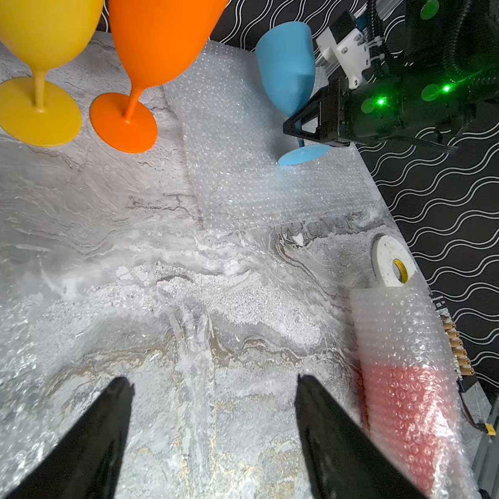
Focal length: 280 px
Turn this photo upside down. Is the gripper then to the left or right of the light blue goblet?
right
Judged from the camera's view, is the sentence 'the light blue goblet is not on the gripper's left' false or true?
true
